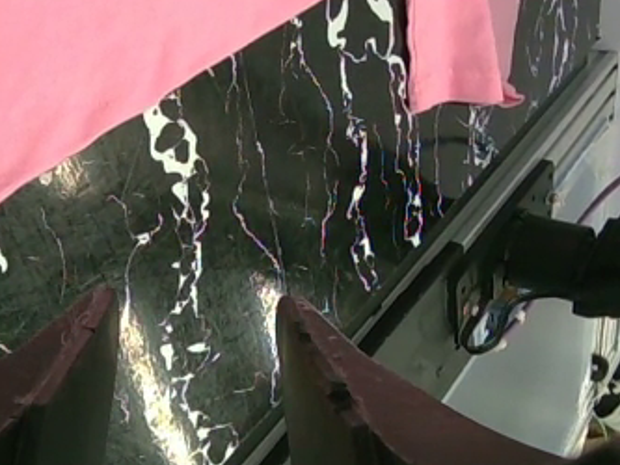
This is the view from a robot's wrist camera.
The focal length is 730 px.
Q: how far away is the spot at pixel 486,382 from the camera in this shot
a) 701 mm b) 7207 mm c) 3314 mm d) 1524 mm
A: a) 701 mm
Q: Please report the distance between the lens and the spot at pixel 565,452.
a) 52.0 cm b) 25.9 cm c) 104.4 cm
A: c) 104.4 cm
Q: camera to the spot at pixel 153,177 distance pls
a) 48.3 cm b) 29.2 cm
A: b) 29.2 cm
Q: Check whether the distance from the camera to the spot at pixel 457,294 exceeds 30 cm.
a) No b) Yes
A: b) Yes
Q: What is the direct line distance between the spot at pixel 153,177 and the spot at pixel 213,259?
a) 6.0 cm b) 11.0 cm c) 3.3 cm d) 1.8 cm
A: a) 6.0 cm
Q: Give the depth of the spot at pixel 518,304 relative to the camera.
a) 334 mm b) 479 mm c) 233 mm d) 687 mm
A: d) 687 mm
